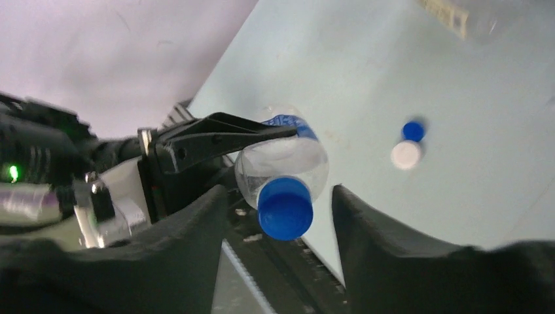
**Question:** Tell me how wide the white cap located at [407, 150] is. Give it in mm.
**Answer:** around 41 millimeters

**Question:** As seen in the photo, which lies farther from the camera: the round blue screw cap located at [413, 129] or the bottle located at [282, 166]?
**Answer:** the round blue screw cap

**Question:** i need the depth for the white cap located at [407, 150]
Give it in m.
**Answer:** around 0.409 meters

